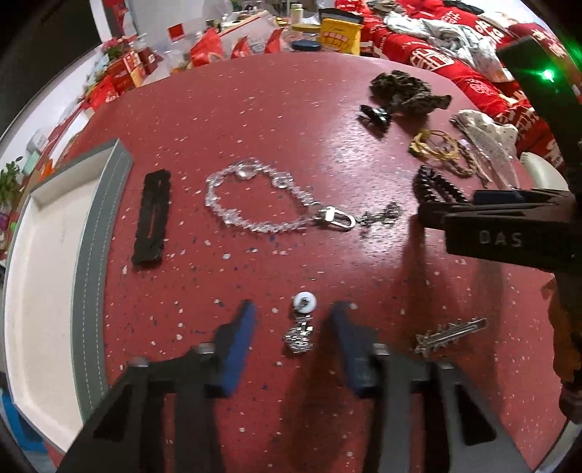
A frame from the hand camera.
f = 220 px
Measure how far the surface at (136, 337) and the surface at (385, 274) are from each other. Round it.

Approximately 17 centimeters

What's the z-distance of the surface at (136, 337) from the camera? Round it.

Approximately 12 centimeters

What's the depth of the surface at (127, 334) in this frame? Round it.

Approximately 12 centimeters

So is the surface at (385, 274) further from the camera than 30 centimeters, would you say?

Nope

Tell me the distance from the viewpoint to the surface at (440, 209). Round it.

Approximately 12 centimeters

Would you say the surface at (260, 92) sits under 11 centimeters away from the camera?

Nope

